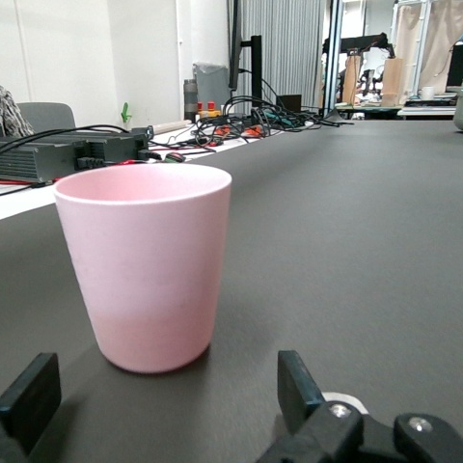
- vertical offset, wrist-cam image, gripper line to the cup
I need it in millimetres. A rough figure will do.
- up 50 millimetres
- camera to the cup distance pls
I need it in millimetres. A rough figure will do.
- 137 millimetres
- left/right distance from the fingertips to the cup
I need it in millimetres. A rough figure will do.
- left 8 millimetres
